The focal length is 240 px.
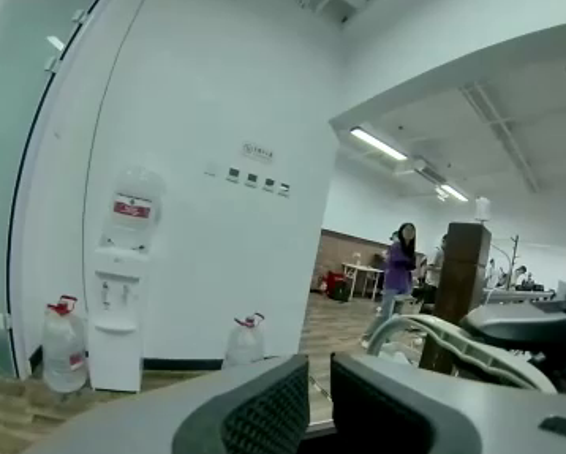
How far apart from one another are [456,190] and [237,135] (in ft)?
15.77

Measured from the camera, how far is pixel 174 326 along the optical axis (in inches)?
57.24

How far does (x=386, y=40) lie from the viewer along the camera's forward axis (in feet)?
4.85

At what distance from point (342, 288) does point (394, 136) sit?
9.564 feet

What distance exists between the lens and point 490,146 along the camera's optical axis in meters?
3.08

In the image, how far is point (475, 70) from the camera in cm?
94.9

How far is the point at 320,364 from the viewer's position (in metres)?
1.89

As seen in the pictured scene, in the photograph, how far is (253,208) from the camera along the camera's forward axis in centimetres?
165.5

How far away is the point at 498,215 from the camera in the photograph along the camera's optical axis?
431.2 centimetres

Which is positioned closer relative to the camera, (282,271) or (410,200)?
(282,271)

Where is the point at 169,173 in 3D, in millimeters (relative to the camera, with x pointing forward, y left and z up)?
(1432, 697, 333)

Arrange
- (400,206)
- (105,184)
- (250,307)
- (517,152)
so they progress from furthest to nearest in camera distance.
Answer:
(400,206)
(517,152)
(250,307)
(105,184)

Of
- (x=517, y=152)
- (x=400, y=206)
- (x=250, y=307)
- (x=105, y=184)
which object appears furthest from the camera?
(x=400, y=206)

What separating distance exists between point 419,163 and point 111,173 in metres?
4.25

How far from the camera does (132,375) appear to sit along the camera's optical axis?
111.4 centimetres

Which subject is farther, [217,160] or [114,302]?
[217,160]

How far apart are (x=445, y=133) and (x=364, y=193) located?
181.1 centimetres

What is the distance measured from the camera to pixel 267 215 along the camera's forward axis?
5.572 feet

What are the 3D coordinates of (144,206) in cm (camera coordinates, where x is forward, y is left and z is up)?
(119.4, 72.2, 11.3)

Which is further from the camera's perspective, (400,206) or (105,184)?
(400,206)

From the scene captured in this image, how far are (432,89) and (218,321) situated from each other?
81.96 inches

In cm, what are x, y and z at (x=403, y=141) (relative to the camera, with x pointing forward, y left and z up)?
(385.1, -212.5, 158.6)

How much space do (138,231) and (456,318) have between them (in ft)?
4.95
